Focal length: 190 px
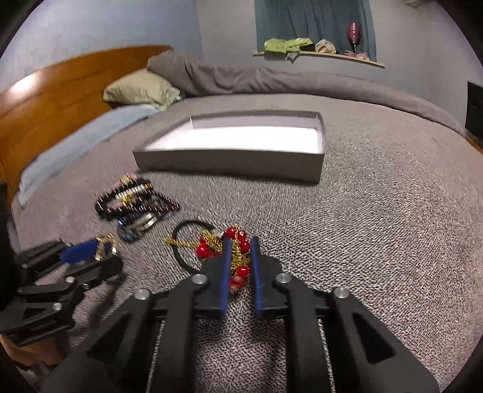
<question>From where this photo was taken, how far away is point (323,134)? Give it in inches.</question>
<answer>9.1 in</answer>
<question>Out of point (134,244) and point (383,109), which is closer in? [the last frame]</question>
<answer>point (134,244)</answer>
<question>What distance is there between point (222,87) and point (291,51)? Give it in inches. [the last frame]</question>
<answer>58.0 in</answer>
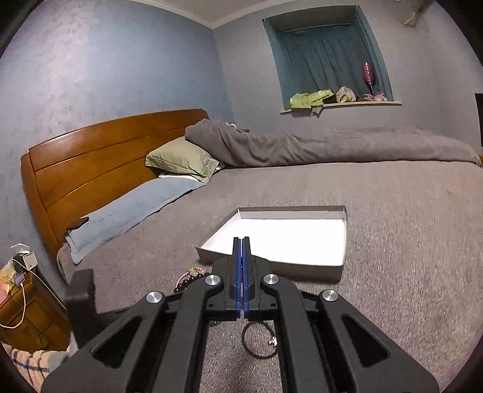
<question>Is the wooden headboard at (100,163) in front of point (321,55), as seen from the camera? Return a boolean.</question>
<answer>true</answer>
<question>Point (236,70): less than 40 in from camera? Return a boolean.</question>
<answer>false</answer>
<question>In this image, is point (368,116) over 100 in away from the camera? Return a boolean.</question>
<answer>false</answer>
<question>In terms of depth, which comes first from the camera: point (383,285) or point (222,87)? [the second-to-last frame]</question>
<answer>point (383,285)</answer>
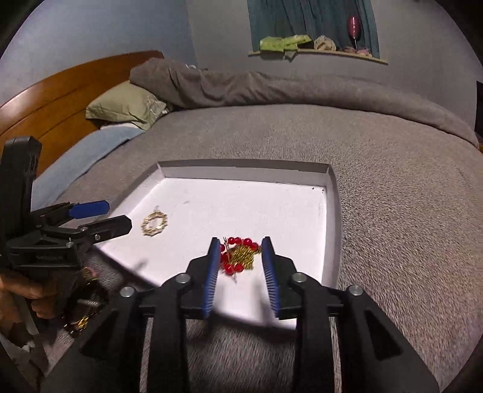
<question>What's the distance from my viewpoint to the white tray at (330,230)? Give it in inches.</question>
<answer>6.5 in</answer>
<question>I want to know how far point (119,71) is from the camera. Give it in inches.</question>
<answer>33.9 in</answer>
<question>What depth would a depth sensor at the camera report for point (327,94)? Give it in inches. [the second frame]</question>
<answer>70.8 in</answer>
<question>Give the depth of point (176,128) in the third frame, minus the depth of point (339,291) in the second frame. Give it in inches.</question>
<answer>15.7 in</answer>
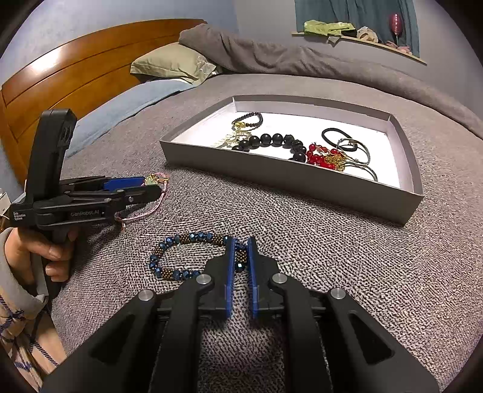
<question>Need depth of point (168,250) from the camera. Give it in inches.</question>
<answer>5.2 in</answer>
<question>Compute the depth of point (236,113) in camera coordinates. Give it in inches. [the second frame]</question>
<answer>95.8 in</answer>
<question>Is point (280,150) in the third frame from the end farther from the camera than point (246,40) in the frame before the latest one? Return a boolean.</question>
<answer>false</answer>
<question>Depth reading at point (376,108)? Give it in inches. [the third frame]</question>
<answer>19.6 in</answer>
